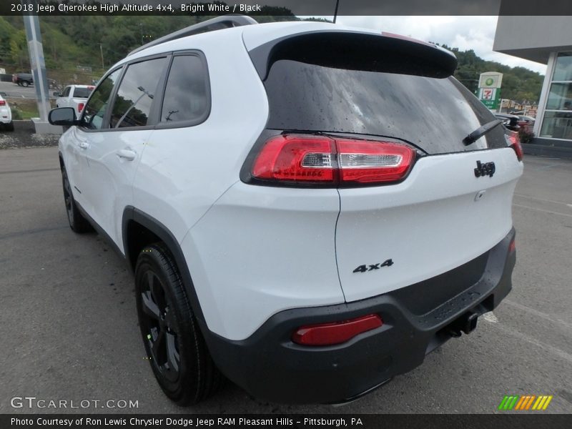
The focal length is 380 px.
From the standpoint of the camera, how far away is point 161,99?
6.95 feet

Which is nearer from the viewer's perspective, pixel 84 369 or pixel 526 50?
pixel 84 369

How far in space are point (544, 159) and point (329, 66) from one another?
50.1 feet

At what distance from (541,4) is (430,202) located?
60.2 ft

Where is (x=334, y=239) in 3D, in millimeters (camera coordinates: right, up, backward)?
(170, -89, -1323)

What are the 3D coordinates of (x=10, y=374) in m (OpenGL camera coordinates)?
(-1.59, -0.92, -2.18)

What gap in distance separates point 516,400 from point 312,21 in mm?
2237

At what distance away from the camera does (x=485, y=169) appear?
1723 millimetres

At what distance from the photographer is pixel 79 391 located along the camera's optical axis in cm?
207

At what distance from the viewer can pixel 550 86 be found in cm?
1606

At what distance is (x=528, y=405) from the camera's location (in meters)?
2.05

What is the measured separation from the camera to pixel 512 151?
199 cm

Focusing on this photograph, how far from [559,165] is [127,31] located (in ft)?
260

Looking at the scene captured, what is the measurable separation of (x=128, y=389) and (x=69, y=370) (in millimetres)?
417

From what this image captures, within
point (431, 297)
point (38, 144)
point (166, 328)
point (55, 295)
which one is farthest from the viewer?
point (38, 144)

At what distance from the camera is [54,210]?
5391 millimetres

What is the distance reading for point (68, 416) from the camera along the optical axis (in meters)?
1.93

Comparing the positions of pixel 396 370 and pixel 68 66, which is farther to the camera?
pixel 68 66

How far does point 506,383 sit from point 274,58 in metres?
2.20

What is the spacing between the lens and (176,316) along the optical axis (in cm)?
171

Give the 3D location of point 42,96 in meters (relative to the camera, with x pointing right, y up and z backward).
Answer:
(-8.25, 4.01, -12.76)

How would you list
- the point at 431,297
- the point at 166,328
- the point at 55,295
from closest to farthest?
1. the point at 431,297
2. the point at 166,328
3. the point at 55,295

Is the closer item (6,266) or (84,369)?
(84,369)
